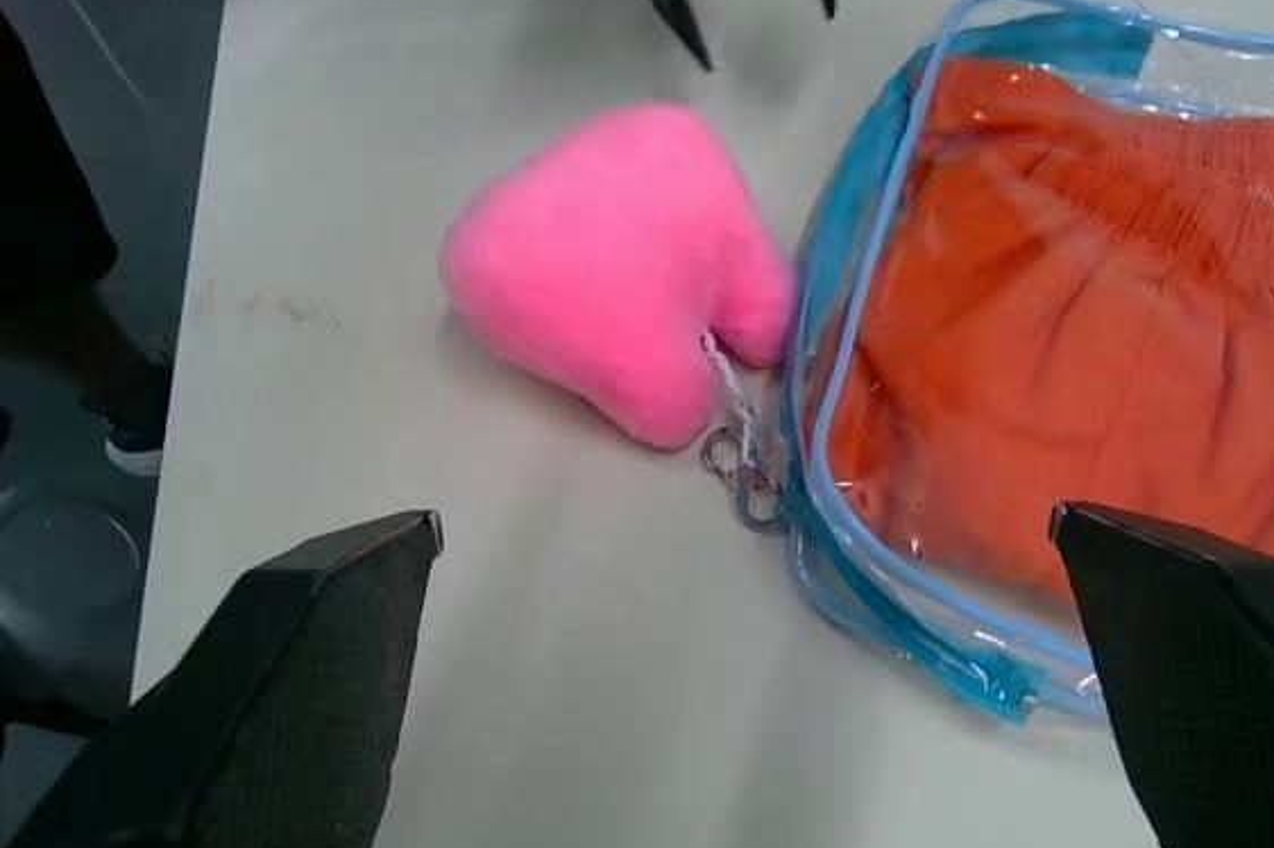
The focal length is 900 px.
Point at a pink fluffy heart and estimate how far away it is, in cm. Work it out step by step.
Pixel: (622, 246)
Edges: (528, 368), (741, 177)
Apparent size = sqrt((741 - 528)**2 + (368 - 177)**2) = 286 px
Physical size ~ 8.0 cm
Depth = focal length * physical size / apparent size = 900 * 8.0 / 286 = 25.2 cm
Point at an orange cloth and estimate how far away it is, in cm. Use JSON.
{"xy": [1136, 311], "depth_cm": 25.7}
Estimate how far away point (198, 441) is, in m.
0.253
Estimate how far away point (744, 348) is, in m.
0.260
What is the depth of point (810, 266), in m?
0.263
